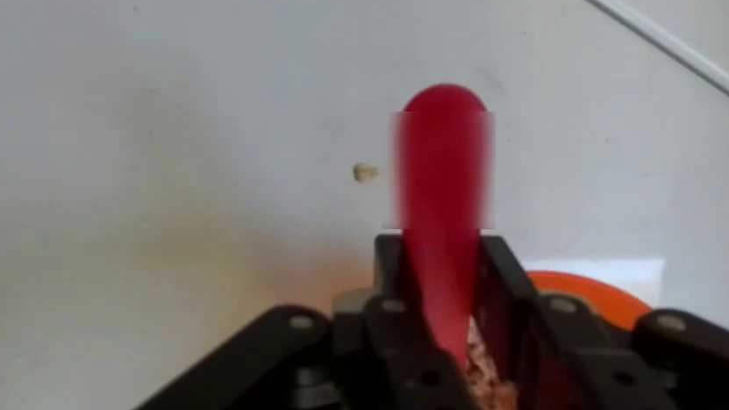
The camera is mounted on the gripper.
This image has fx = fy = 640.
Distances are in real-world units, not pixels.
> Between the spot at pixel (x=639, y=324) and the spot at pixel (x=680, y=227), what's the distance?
My estimate is 194 mm.
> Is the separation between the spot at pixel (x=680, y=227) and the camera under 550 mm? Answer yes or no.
yes
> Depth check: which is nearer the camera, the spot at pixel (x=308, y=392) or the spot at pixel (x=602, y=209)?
Looks like the spot at pixel (x=308, y=392).
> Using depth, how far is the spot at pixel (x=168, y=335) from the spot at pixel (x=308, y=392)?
87 mm or so.
